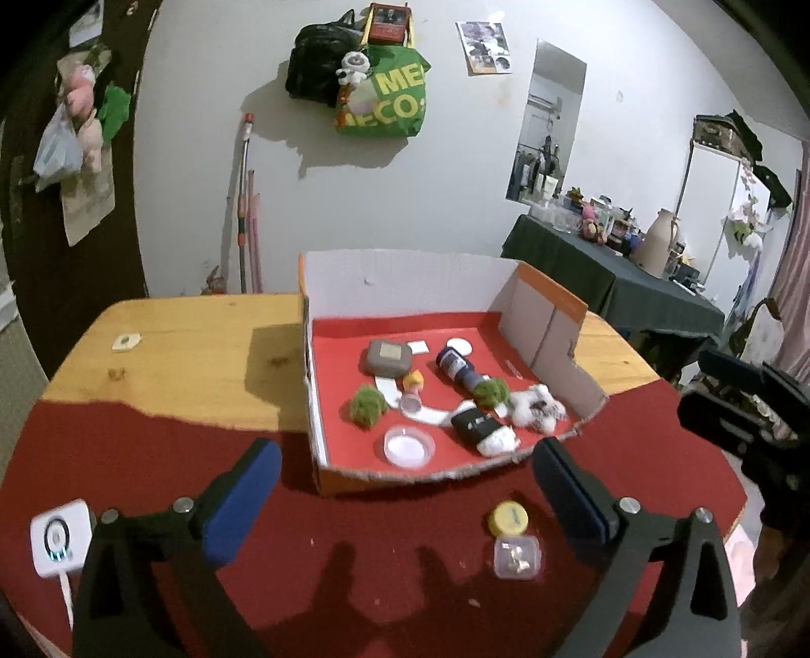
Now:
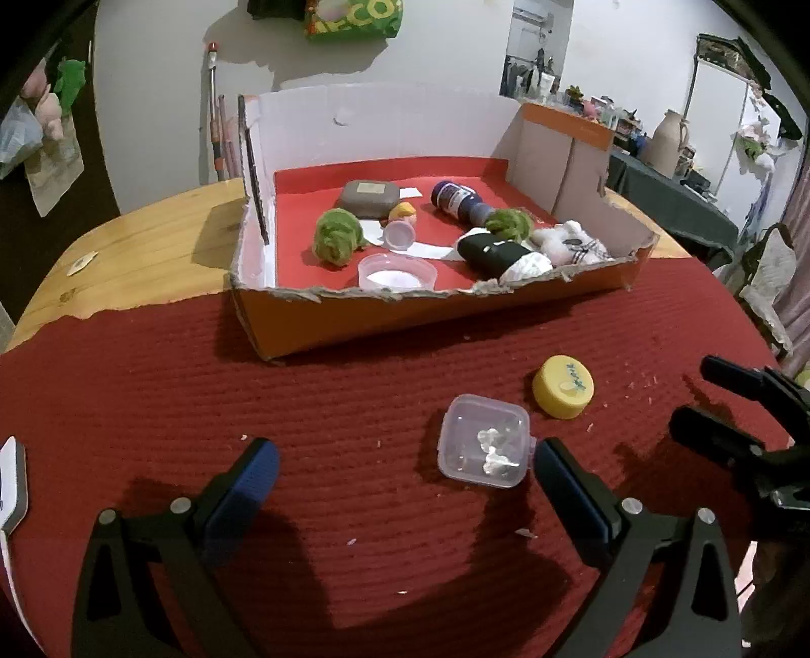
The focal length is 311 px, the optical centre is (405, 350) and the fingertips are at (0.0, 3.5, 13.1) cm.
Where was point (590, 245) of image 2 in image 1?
[550, 409]
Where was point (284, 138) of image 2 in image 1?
[324, 294]
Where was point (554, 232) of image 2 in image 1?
[526, 395]
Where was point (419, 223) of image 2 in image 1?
[425, 385]
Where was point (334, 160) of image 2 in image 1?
[361, 314]
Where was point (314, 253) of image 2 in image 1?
[350, 416]
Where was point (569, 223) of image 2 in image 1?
[538, 387]
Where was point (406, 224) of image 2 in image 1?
[416, 397]
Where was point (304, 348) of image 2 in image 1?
[348, 492]
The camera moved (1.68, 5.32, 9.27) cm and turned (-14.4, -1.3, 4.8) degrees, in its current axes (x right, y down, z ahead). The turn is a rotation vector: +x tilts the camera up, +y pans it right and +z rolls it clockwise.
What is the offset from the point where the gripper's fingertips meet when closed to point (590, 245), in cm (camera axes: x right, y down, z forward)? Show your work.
In image 1: (550, 409)
Lens distortion: too large to triangulate
Estimated depth: about 19.2 cm
Right of the camera: about 13.7 cm
Down from the camera: about -7.8 cm
Offset = (right, down, depth) - fingertips = (13.7, -7.8, 19.2) - (0.0, 3.5, 13.1) = (13.7, -11.3, 6.1) cm
Between the fingers? no
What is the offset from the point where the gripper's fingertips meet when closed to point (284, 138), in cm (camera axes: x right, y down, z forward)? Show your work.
In image 1: (324, 294)
Lens distortion: too large to triangulate
Estimated depth: about 21.6 cm
Right of the camera: about -10.9 cm
Down from the camera: about -19.1 cm
Offset = (right, down, depth) - fingertips = (-10.9, -19.1, 21.6) - (0.0, 3.5, 13.1) = (-10.9, -22.6, 8.5) cm
Between the fingers? no
